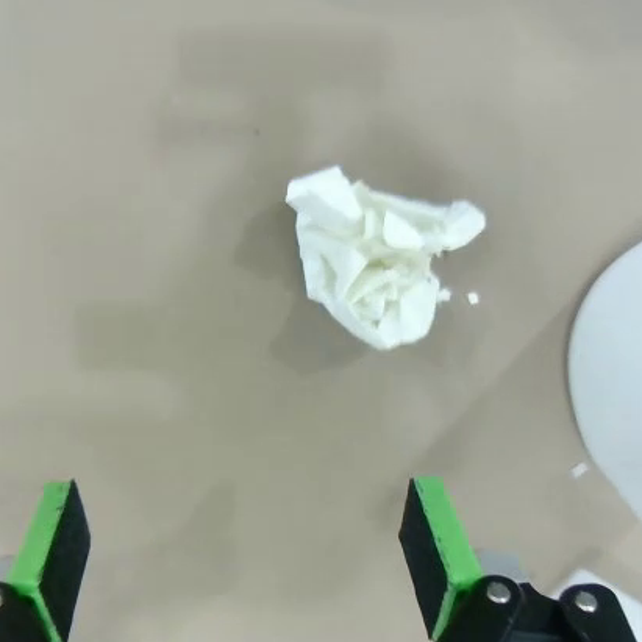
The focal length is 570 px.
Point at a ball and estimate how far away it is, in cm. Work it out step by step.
Location: (380, 267)
Opposite edges: (353, 333), (389, 194)
Size in the image = √((389 - 353)² + (333 - 194)²) = 144 px
Real size ≈ 5.2 cm
Depth = focal length × real size / size in the image = 570 × 5.2 / 144 = 20.6 cm
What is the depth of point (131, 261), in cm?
22.1
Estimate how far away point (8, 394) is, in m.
0.242
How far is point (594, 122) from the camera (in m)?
0.203
